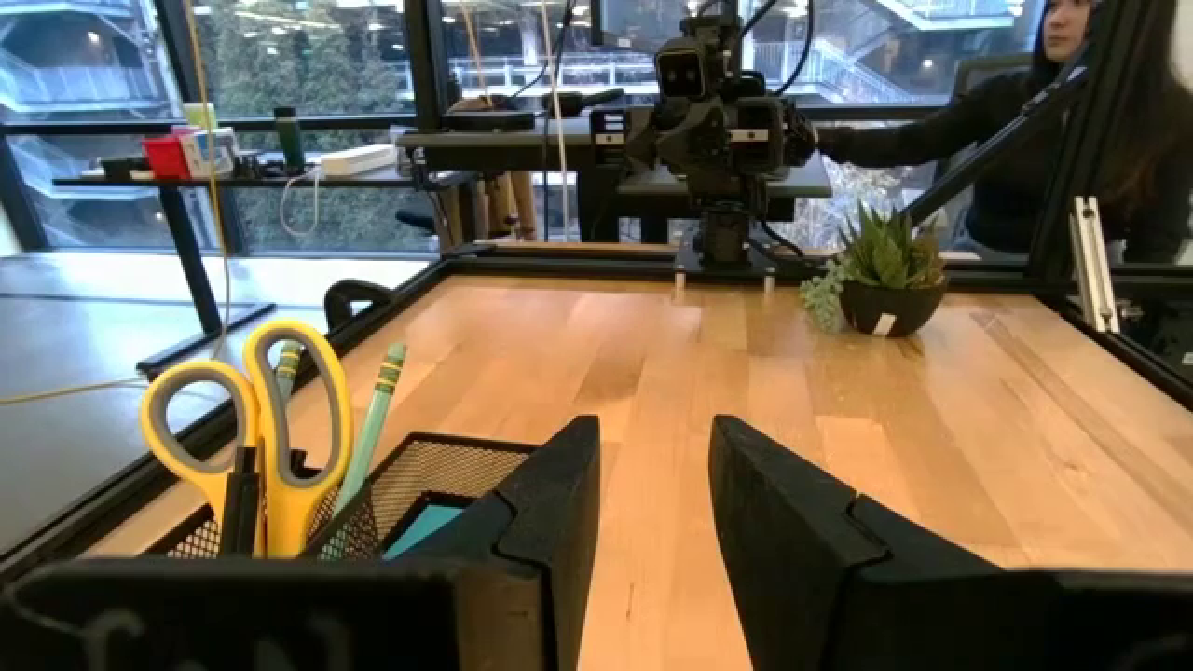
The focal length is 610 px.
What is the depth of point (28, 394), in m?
2.321
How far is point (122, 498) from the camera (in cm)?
37.4
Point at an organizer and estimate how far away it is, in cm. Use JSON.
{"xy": [444, 468], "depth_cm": 38.4}
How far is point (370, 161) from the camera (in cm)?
207.4
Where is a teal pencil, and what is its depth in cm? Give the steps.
Location: (396, 356)
Edges: (346, 503), (399, 344)
Apparent size = √((399 - 346)² + (503 - 344)²) = 168 px
True size ≈ 6.6 cm
Distance = focal length × true size / apparent size = 610 × 6.6 / 168 = 24.0 cm
